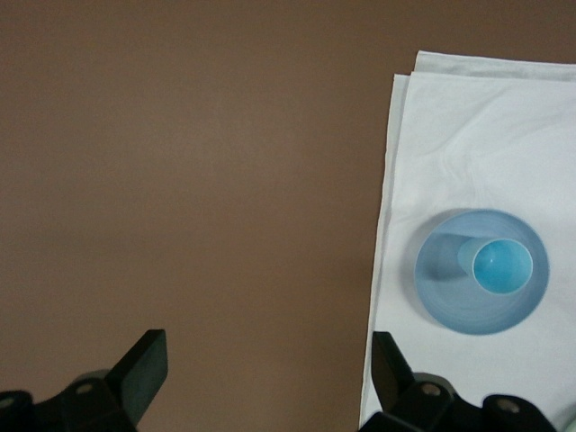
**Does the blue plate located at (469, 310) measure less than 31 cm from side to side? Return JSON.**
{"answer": true}

